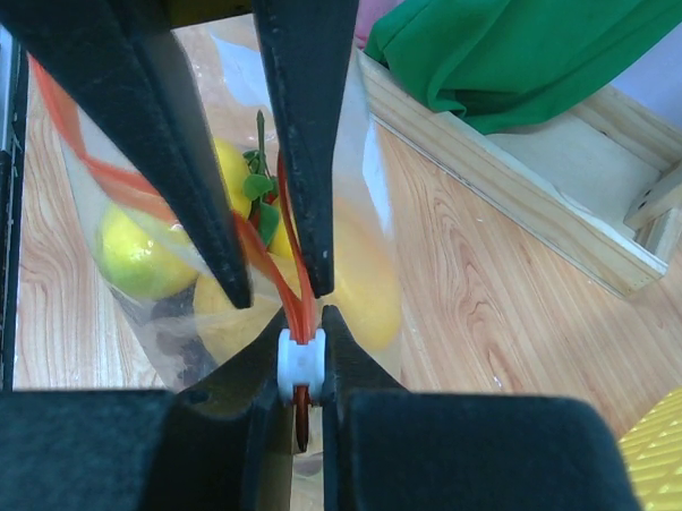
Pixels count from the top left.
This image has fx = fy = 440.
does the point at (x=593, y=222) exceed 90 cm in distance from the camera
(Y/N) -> N
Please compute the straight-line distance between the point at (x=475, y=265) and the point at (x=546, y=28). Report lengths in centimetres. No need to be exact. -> 21 cm
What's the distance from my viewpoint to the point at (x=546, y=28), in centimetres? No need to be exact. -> 36 cm
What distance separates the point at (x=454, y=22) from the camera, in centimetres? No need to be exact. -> 34 cm
